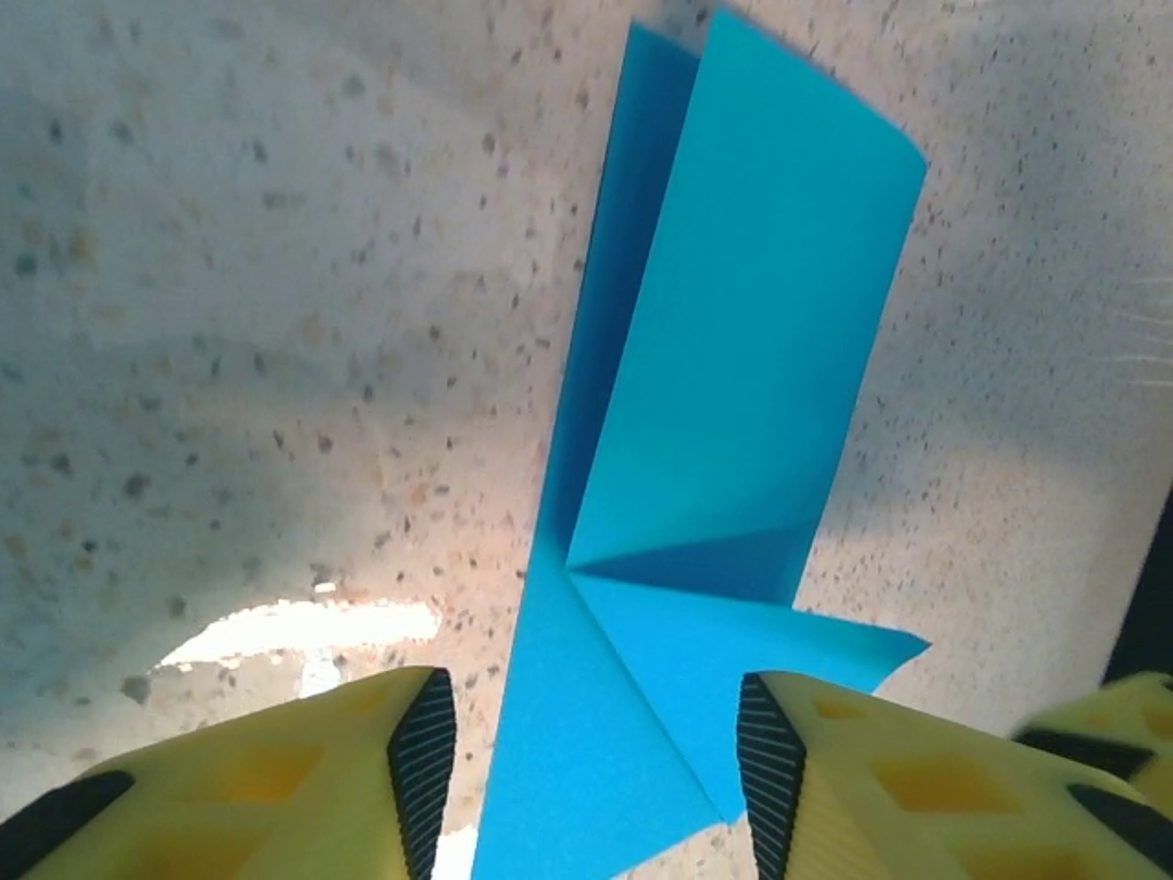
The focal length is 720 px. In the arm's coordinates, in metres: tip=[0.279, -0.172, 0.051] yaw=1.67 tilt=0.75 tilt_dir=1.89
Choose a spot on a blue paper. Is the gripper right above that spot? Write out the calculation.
Blue paper: at (759, 193)
Where the gripper would land: (433, 580)
Gap right in the picture ≈ 0.082 m
Gap up in the picture ≈ 0.063 m
Picture right, in the arm's axes = (cos(yaw), sin(yaw)) = (cos(1.67), sin(1.67)) = (-0.099, 0.995)
Picture up, in the arm's axes = (-sin(yaw), cos(yaw)) = (-0.995, -0.099)
Move = gap right × picture right + gap up × picture up = 0.082 × (-0.099, 0.995) + 0.063 × (-0.995, -0.099) = (-0.071, 0.075) m
Goal = tip + move = (0.279, -0.172) + (-0.071, 0.075) = (0.208, -0.097) m
Distance to move = √((-0.071)² + 0.075²) = 0.103 m
Lined up (within 0.02 m)? 0.103 ≥ 0.02, so no
